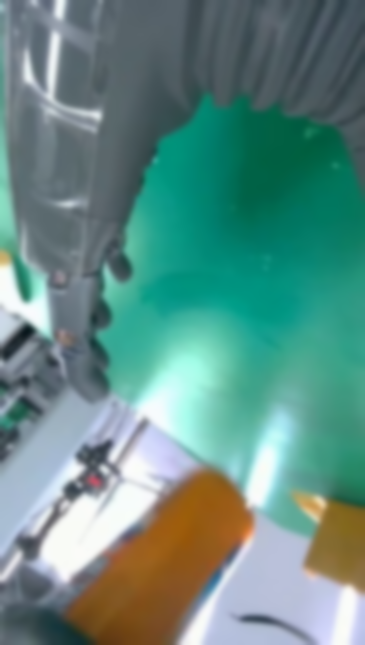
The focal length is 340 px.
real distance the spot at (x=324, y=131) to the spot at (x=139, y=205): 0.188m.
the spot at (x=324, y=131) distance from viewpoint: 0.210m.
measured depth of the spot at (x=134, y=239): 0.386m.
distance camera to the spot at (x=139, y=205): 0.343m.
